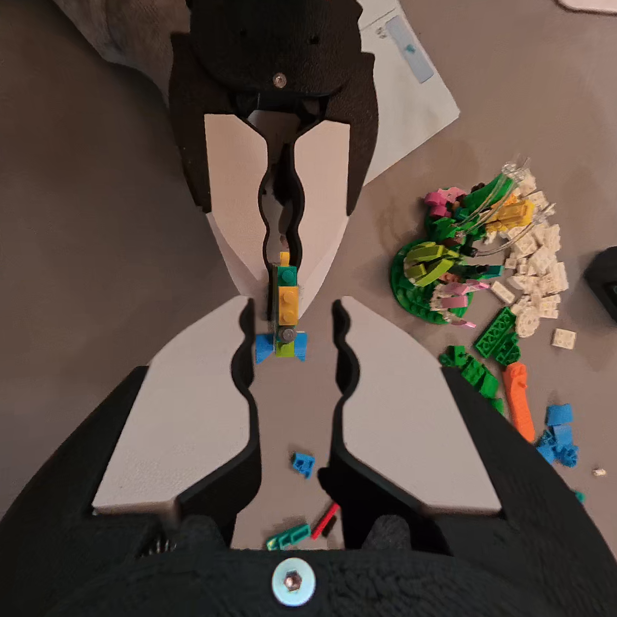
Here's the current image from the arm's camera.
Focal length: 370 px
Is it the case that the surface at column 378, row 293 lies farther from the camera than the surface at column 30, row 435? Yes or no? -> yes
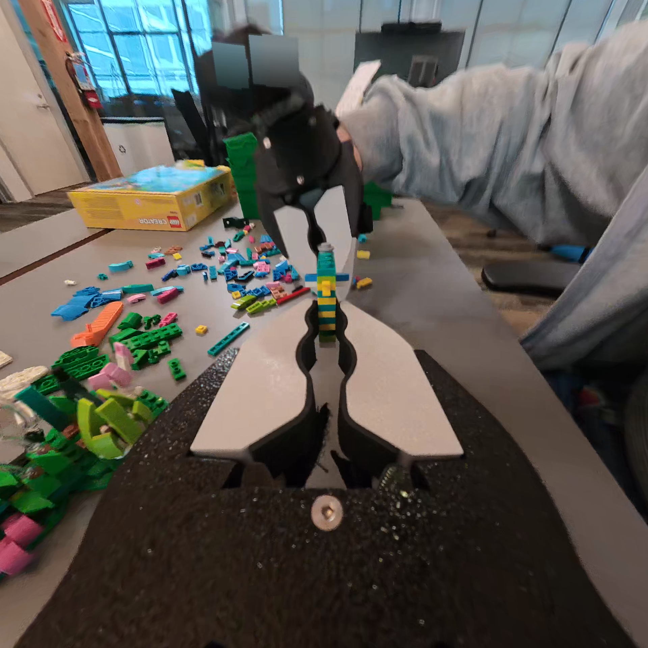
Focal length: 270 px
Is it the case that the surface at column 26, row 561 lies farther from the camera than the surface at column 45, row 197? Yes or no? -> no
